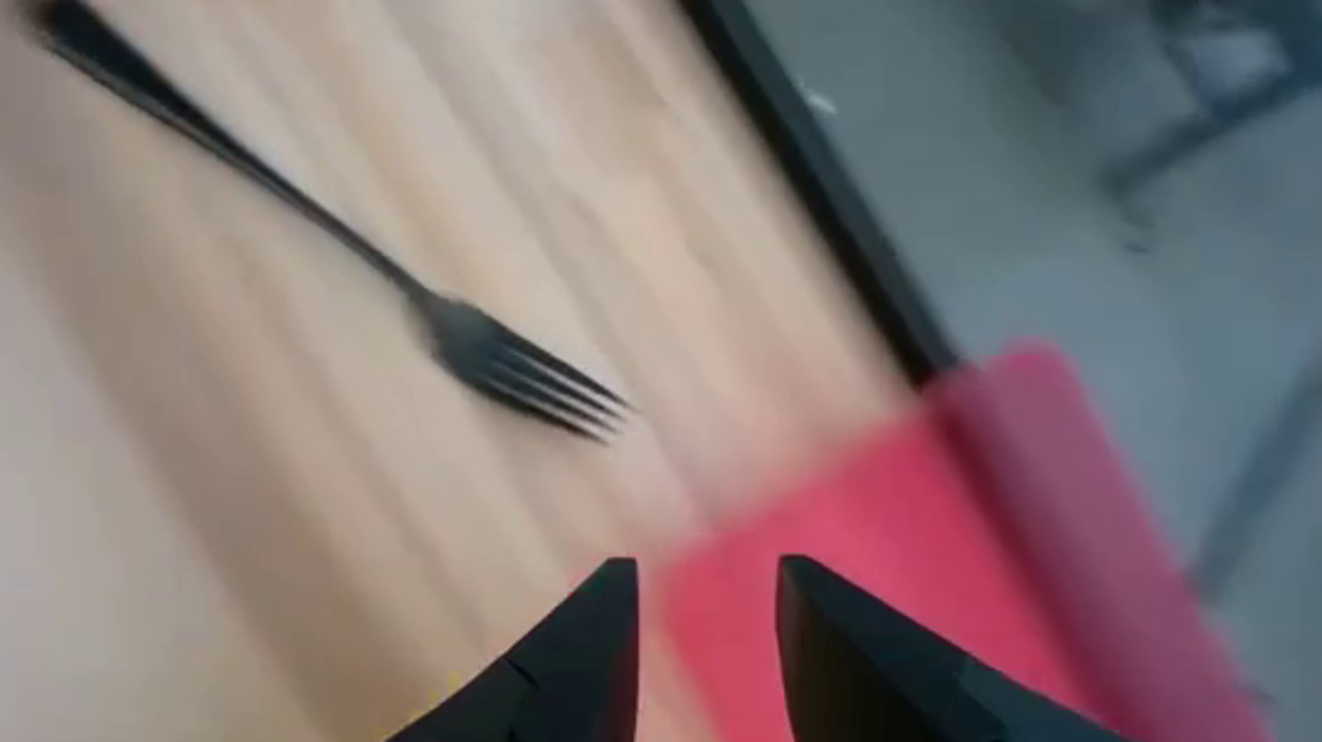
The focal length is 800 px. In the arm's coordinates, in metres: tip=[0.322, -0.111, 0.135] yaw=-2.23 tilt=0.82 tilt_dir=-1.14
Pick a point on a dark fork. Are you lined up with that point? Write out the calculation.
Dark fork: pixel (484, 353)
Where the gripper would land if it went straight down: (454, 666)
Error right in the image ≈ 0.001 m
Error up in the image ≈ 0.100 m
Image right, in the arm's axes = (cos(yaw), sin(yaw)) = (cos(-2.23), sin(-2.23)) = (-0.612, -0.790)
Image up, in the arm's axes = (-sin(yaw), cos(yaw)) = (0.790, -0.612)
Move = error right × image right + error up × image up = 0.001 × (-0.612, -0.790) + 0.100 × (0.790, -0.612) = (0.078, -0.062) m
Goal = tip + move = (0.322, -0.111) + (0.078, -0.062) = (0.400, -0.173) m
Length of the move = √(0.078² + (-0.062)²) = 0.100 m
Lined up (within 0.02 m)? 0.100 ≥ 0.02, so no
